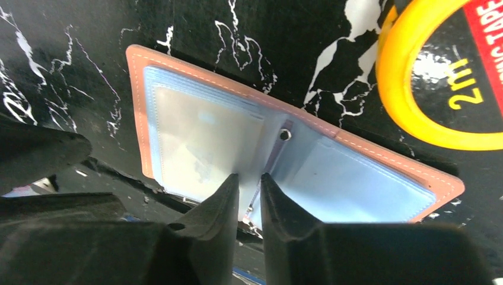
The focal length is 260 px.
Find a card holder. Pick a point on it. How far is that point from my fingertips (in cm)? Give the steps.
Where the fingertips would meet: at (248, 178), depth ≈ 14.9 cm
Card holder: at (217, 130), depth ≈ 13.4 cm
Forward = object depth − fingertip depth = 13.4 − 14.9 = -1.5 cm
Right of the fingertips ≈ -1.6 cm
Down from the fingertips ≈ -2.7 cm
Total distance = √(forward² + right² + down²) = √((-1.5)² + (-1.6)² + (-2.7)²) = 3.5 cm
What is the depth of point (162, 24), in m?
0.109
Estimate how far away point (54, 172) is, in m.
0.130
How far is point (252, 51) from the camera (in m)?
0.104
